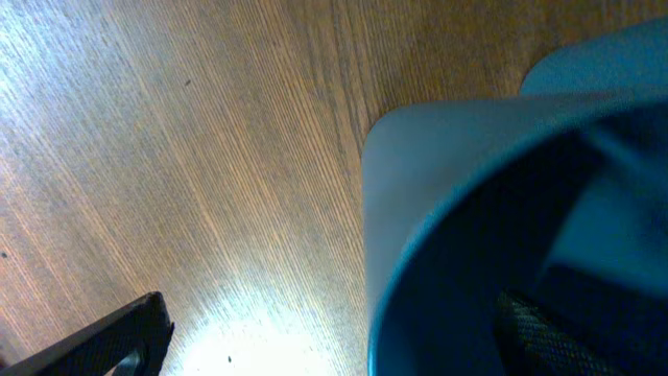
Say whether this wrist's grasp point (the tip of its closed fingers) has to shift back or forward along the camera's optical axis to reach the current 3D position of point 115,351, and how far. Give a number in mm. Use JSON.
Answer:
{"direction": "back", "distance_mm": 23}

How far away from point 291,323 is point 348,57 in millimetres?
191

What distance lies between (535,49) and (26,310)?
40.0cm

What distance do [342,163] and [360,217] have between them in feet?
0.128

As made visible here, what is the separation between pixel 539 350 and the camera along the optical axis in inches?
2.99

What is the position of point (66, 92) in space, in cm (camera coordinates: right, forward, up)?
(-16.9, 21.0, 6.0)

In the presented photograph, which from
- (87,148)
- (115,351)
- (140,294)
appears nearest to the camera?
(115,351)

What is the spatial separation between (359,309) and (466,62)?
18.2cm

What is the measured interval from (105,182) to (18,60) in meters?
0.086

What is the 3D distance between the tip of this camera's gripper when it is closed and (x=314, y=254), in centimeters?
14.4

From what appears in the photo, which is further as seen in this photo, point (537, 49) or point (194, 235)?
point (194, 235)

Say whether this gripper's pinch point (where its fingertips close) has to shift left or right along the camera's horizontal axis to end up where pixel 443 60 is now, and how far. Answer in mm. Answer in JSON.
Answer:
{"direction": "right", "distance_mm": 65}

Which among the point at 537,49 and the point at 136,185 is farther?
the point at 136,185

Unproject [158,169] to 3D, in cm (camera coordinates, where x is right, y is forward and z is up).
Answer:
(-11.7, 22.3, 1.3)

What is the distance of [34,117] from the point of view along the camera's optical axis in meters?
0.215

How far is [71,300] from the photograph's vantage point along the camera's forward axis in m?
0.254

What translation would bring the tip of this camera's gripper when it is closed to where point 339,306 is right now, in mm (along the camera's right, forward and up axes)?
(4, 155, -53)

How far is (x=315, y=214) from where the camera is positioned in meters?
0.230

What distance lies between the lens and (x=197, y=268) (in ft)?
0.799

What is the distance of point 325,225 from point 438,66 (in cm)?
12.3

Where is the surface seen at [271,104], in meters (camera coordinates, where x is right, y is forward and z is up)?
(-0.039, 0.210, 0.052)

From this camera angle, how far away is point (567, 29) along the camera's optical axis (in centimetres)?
19.5

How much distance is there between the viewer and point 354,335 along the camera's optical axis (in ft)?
0.844

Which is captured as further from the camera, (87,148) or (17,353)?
(17,353)

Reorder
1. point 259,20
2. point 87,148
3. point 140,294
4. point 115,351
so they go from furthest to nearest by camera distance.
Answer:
point 140,294 > point 87,148 > point 259,20 > point 115,351

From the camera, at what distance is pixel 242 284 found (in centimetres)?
24.7

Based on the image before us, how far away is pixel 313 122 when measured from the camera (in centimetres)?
21.3
